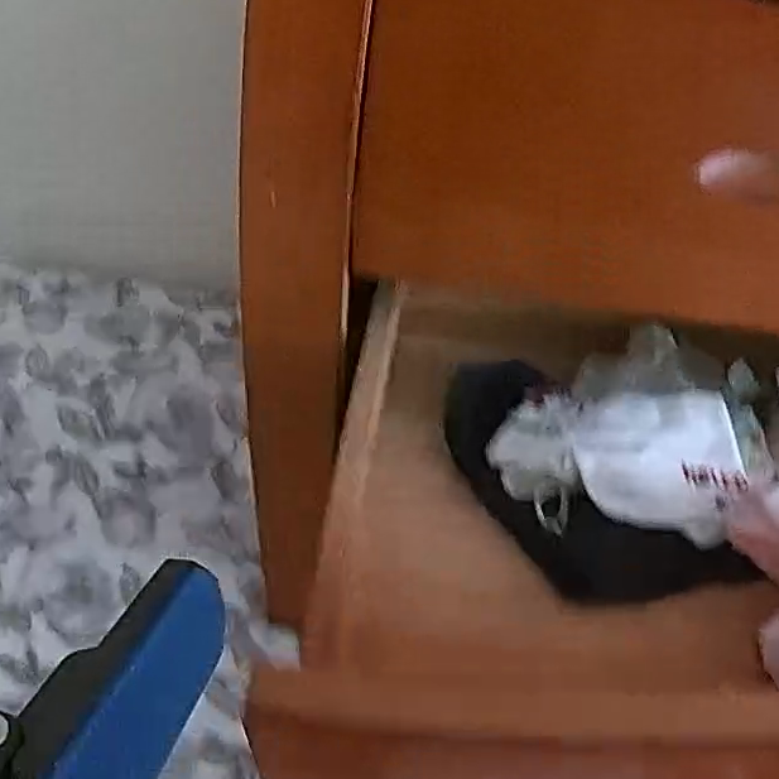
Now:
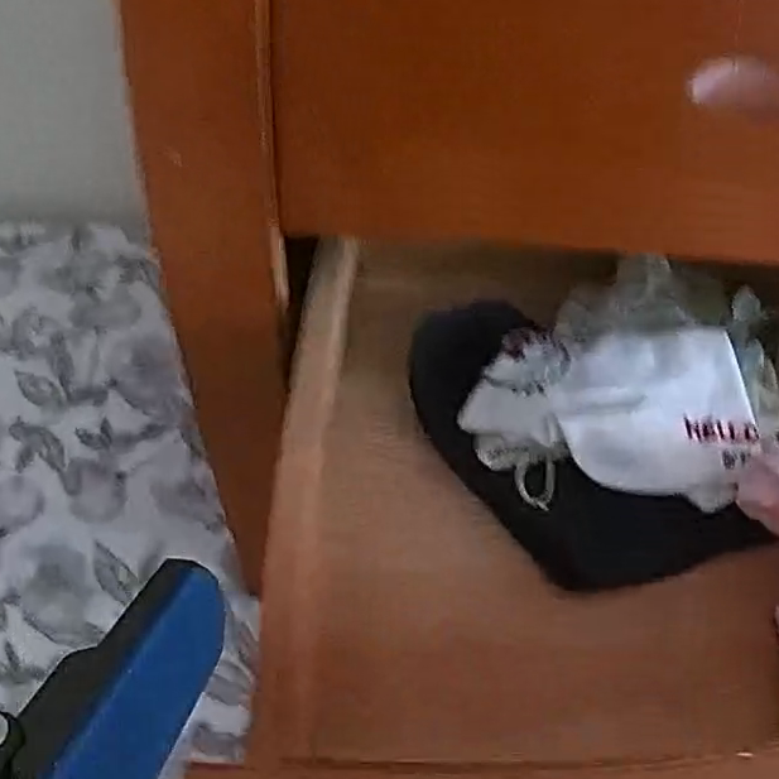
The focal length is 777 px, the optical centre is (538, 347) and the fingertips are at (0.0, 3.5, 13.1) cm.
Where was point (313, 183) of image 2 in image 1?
[383, 231]
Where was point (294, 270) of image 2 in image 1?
[355, 311]
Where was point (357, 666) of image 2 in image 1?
[391, 644]
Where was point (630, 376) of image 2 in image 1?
[637, 426]
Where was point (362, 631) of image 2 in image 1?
[394, 618]
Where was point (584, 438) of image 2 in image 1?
[596, 469]
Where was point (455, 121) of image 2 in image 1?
[507, 189]
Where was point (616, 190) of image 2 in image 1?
[634, 255]
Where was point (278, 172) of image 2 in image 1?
[355, 218]
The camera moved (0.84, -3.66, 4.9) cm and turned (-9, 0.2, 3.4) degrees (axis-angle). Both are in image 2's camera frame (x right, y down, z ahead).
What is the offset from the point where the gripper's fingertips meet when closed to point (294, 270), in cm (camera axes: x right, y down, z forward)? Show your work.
In image 1: (355, 311)
Lens distortion: small
Corrected for the turn = (355, 311) rotated by (9, -0.2, -3.4) degrees = (343, 198)
Parallax in y = 198 - 270 = -72 px
Pixels from centre = 198 - 347 = -149 px
Depth = (focal length · move down - pixels from centre · move ahead) / parallax = (777 · (-3.66) - (-149) · 4.9) / (-72) = (-2843.82 - (-730.1)) / (-72) = -2113.72 / (-72) = 29.4 cm
Right of the camera ≈ -9.6 cm
Down from the camera ≈ -3.0 cm
From the fingertips = (right, down, depth) - fingertips = (-9.6, -3.0, 29.4) - (0.0, 3.5, 13.1) = (-9.6, -6.5, 16.3) cm
Is that point where the fingertips would close? no
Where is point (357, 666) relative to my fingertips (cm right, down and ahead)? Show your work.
In image 1: (391, 644)
Lens distortion: significant, but it mostly cancels in the depth
Corrected for the turn = (391, 644) rotated by (9, -0.2, -3.4) degrees = (409, 519)
Parallax in y = 519 - 666 = -147 px
Pixels from centre = 519 - 347 = 172 px
Depth = (focal length · move down - pixels from centre · move ahead) / parallax = (777 · (-3.66) - 172 · 4.9) / (-147) = (-2843.82 - 842.8) / (-147) = -3686.62 / (-147) = 25.1 cm
Right of the camera ≈ -6.3 cm
Down from the camera ≈ 11.1 cm
From the fingertips = (right, down, depth) - fingertips = (-6.3, 11.1, 25.1) - (0.0, 3.5, 13.1) = (-6.3, 7.6, 12.0) cm
Is that point where the fingertips would close? no
